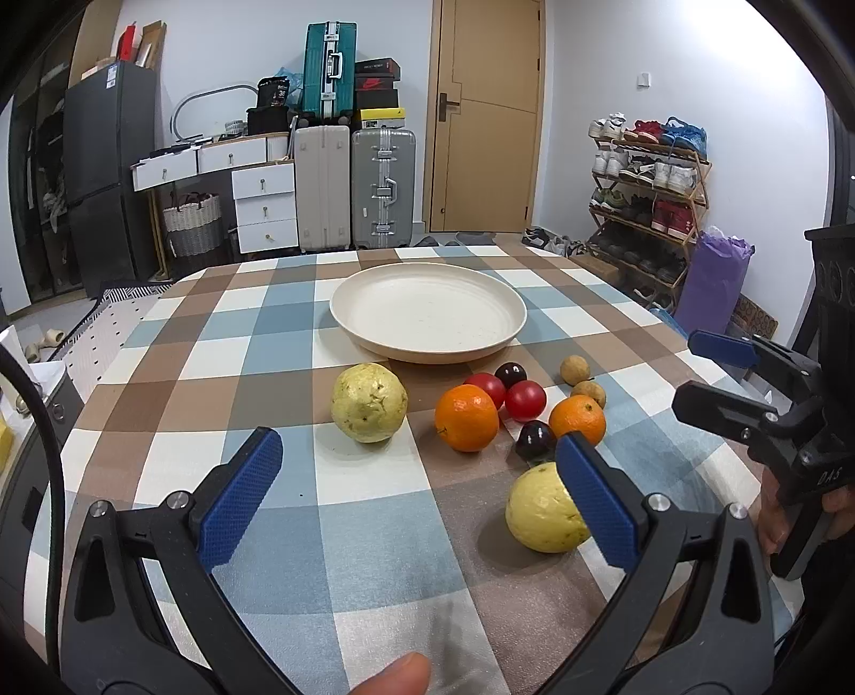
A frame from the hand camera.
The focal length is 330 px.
<question>Is the orange at (467, 416) thinner than 6 cm in width?</question>
<answer>Yes</answer>
<question>Would you say the orange at (467, 416) is farther from the viewer than the plate at (407, 312), or closer to the viewer?</question>
<answer>Closer</answer>
